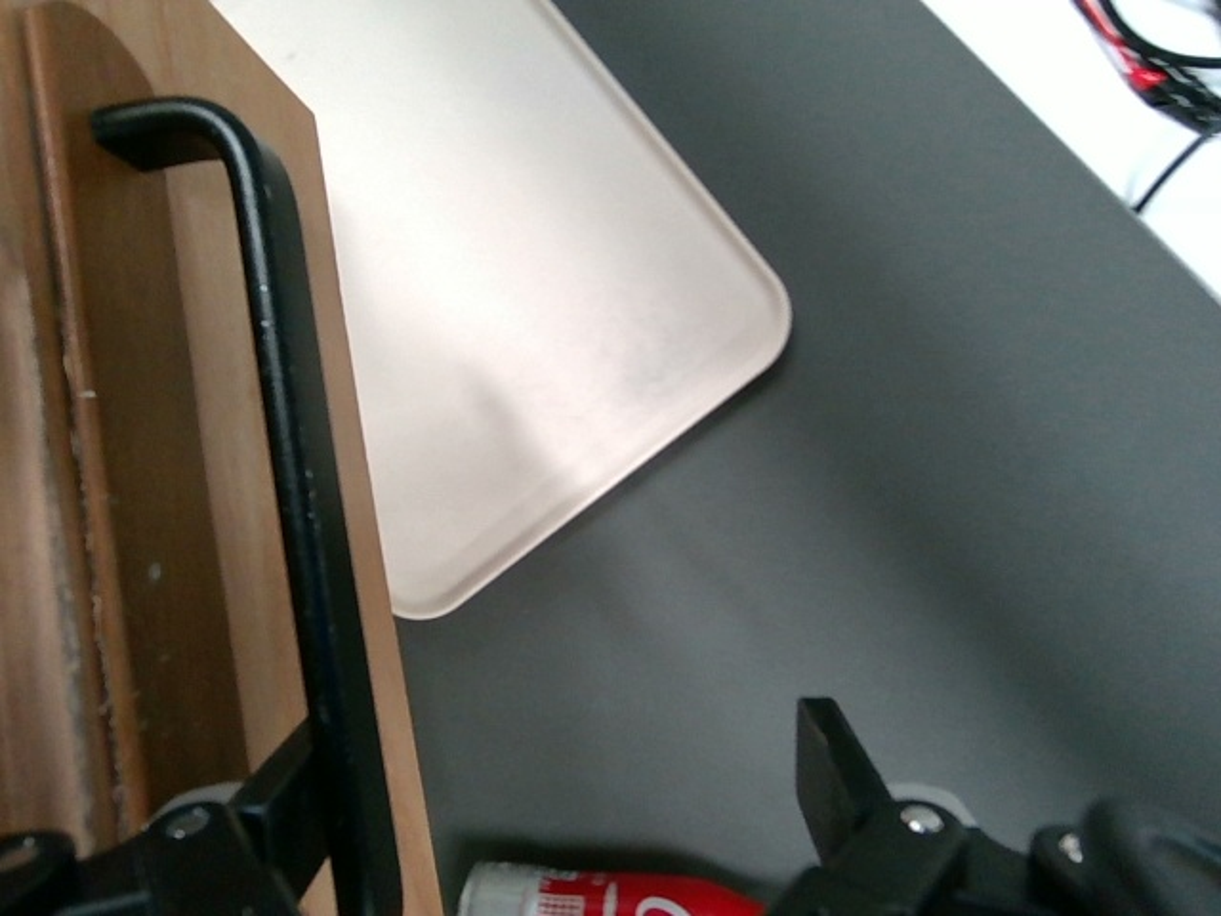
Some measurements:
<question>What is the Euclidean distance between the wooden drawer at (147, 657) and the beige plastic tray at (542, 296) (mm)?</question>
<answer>302 mm.</answer>
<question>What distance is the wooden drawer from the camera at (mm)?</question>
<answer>129 mm.</answer>
